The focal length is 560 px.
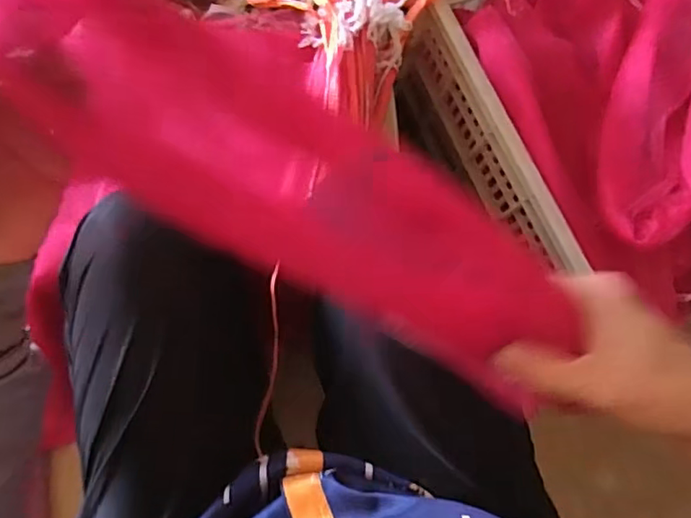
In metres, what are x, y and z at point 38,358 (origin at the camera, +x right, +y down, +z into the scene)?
(-0.177, 0.057, 0.310)

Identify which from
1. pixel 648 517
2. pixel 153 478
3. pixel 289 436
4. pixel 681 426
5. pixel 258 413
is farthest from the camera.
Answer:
pixel 648 517

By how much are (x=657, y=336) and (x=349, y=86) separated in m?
0.352

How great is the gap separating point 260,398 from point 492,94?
38.3cm

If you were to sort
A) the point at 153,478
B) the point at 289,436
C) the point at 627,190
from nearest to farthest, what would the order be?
the point at 153,478, the point at 289,436, the point at 627,190

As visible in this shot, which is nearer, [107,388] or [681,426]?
[681,426]

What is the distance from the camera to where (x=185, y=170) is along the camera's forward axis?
0.964 feet

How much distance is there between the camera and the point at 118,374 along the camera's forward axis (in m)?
0.382

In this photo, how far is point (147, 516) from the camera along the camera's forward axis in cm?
38.4

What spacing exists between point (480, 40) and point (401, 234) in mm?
356

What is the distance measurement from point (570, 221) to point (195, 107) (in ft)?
1.351

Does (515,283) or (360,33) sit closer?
(515,283)

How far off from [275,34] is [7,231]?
15.91 inches

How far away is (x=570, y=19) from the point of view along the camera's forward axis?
0.635 m

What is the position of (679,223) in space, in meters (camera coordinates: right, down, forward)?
(0.312, -0.035, 0.557)

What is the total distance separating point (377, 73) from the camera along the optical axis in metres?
0.582

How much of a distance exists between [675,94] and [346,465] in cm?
50.8

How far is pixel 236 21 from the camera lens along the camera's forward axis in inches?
23.37

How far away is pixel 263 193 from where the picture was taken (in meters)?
0.313

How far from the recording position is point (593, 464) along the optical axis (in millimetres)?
812

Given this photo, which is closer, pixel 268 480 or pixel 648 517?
pixel 268 480

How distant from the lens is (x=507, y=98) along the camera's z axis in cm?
58.5

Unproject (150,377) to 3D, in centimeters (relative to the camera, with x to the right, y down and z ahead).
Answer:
(-13.6, 8.2, 38.2)
